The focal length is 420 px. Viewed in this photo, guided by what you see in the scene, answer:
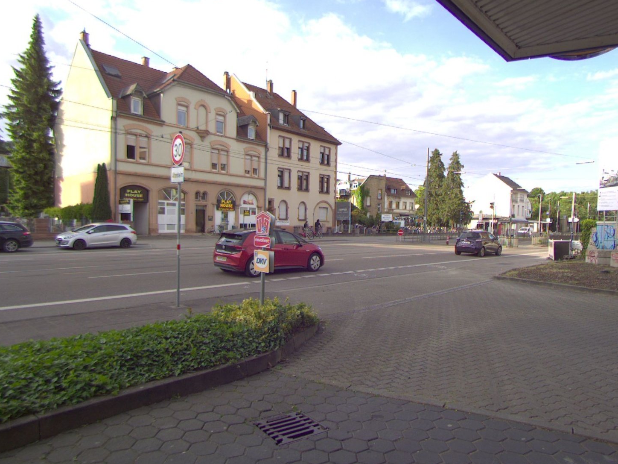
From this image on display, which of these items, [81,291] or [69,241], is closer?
[81,291]

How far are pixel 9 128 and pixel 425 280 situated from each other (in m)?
41.4

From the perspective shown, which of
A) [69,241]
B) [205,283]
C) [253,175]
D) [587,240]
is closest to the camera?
[205,283]

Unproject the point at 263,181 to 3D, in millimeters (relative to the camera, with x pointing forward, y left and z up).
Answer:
(44767, 4812, 5146)

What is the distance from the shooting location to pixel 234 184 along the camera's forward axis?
4198 cm

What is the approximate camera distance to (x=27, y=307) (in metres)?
8.39

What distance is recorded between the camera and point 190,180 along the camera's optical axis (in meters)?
38.2

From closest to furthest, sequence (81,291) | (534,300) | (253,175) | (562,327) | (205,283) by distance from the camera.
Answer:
(562,327) < (534,300) < (81,291) < (205,283) < (253,175)

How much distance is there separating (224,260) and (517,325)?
8.69 m

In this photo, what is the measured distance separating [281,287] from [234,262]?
248 centimetres

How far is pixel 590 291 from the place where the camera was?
10.0m

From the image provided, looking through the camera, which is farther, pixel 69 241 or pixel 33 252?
pixel 69 241

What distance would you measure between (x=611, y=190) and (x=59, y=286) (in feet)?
68.3

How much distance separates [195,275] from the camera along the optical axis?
12996 millimetres

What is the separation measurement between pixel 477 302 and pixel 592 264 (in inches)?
390

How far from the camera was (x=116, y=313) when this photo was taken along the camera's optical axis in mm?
7492

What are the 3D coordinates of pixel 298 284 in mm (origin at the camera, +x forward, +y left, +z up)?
(12085, 293, -1457)

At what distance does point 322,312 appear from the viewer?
8234 millimetres

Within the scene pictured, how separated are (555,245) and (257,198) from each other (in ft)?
94.9

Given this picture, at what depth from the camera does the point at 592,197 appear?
1914 cm

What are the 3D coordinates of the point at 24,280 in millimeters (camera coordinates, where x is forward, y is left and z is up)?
(11093, 7418, -1233)

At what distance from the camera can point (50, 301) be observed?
347 inches

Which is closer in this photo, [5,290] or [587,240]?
[5,290]
